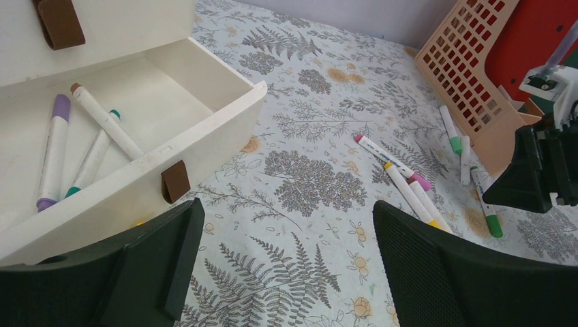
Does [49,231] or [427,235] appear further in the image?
[49,231]

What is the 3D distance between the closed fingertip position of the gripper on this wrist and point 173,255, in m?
0.059

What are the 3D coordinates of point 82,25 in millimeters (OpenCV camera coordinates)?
(-151, -102, 210)

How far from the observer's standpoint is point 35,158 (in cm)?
24.2

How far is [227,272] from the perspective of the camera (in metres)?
0.252

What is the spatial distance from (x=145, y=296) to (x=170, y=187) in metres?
0.147

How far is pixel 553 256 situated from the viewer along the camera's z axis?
1.363 feet

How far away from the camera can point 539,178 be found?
32.8cm

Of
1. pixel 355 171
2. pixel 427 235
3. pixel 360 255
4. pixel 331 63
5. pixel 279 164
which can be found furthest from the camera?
pixel 331 63

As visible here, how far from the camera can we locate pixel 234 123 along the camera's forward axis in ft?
0.882

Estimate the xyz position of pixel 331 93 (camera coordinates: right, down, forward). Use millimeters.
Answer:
(66, -117, 471)

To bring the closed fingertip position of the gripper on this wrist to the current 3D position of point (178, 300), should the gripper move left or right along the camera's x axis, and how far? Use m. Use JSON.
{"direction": "left", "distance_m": 0.043}

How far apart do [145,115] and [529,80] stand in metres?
0.422

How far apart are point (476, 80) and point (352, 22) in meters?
0.284

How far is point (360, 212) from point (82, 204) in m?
0.269

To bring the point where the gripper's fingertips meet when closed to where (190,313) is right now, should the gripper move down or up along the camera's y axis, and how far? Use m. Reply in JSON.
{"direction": "down", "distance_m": 0.094}

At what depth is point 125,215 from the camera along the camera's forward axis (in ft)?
0.704

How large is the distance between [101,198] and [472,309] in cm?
19.3

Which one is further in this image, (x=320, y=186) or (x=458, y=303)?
(x=320, y=186)

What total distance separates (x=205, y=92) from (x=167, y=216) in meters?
0.247

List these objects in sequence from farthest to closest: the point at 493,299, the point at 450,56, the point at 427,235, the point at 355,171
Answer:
the point at 450,56 → the point at 355,171 → the point at 427,235 → the point at 493,299

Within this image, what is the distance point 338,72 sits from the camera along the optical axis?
0.520 meters

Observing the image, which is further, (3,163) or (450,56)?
(450,56)

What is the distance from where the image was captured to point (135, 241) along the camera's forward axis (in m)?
0.089

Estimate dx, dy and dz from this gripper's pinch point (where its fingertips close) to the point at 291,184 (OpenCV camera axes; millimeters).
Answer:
(3, 1, 184)

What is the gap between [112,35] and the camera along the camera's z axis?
23.4cm

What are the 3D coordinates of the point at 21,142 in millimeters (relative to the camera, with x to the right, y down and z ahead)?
(-228, -20, 245)
